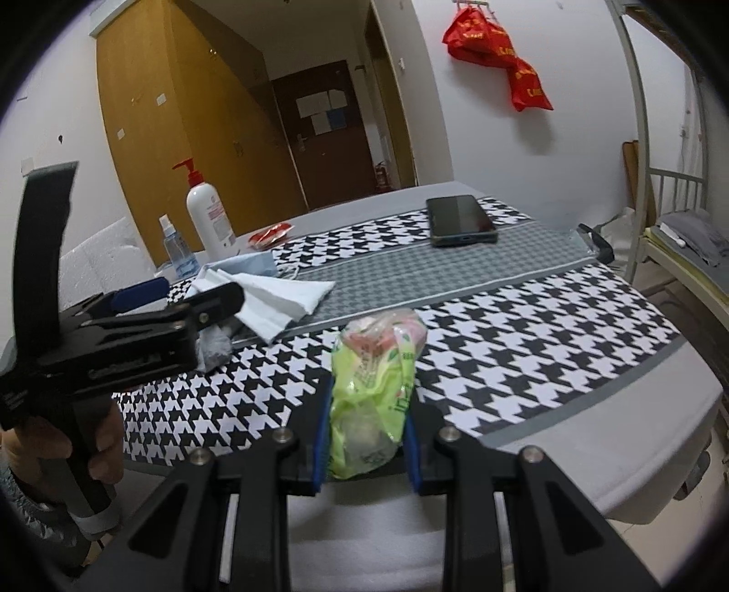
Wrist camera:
> Does a 1.7 inches opening suffice to grasp the green plastic packet across its width?
A: Yes B: No
A
